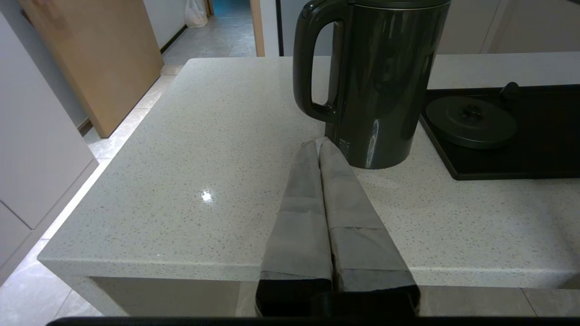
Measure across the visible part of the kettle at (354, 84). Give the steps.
Physical span ≈ 16.9 cm
Opposite edges: (293, 84), (427, 84)
Apparent span = 427 - 293 = 134 px
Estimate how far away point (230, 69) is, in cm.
71.7
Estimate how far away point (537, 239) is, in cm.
34.7
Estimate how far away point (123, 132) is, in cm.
182.6
